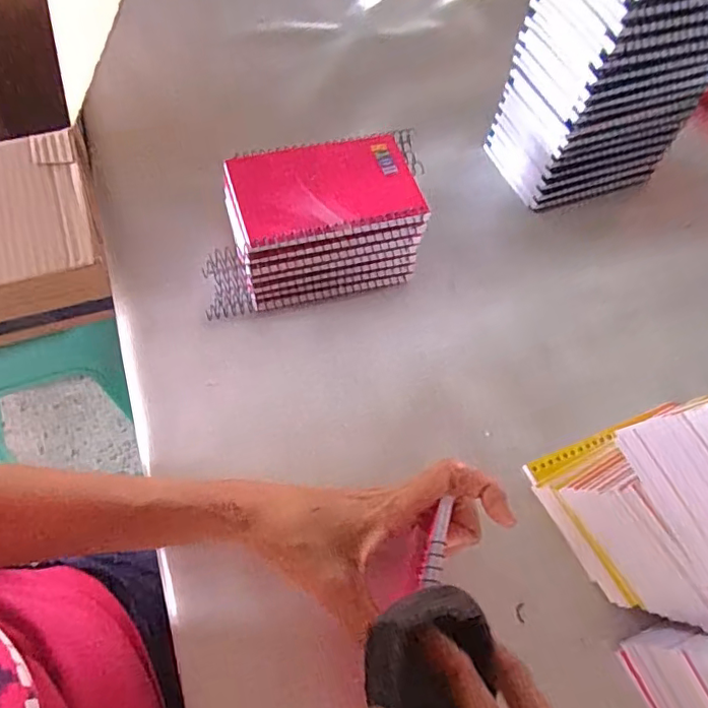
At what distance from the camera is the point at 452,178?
1.705ft

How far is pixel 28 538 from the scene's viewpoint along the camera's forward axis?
311mm

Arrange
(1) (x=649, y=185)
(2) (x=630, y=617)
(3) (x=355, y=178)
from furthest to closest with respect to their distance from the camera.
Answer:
(1) (x=649, y=185), (3) (x=355, y=178), (2) (x=630, y=617)

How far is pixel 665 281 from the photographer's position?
1.617ft

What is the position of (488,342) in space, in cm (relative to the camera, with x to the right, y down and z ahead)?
(10.2, -0.9, 44.6)

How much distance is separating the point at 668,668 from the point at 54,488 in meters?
0.358

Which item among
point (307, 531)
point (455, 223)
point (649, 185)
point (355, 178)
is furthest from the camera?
point (649, 185)

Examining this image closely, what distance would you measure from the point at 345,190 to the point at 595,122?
7.88 inches

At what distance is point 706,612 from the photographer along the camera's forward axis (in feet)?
1.022

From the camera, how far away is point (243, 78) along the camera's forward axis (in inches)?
22.54

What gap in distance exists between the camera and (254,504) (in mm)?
317

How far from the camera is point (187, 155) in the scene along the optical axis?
52.9cm

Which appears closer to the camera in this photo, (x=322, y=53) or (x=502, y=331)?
(x=502, y=331)

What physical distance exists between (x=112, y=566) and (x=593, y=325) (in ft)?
1.525

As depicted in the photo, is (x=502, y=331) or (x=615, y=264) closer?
(x=502, y=331)

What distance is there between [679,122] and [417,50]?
0.262m

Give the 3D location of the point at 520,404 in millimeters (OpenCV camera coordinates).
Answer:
(120, 37, 428)

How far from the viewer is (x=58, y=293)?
1.976ft

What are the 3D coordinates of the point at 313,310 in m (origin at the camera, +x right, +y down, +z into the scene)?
(-0.033, -0.035, 0.445)

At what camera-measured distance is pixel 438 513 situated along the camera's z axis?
306mm

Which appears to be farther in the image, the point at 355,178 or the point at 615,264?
the point at 615,264

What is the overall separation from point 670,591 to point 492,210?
321 mm

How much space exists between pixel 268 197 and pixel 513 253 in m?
0.221
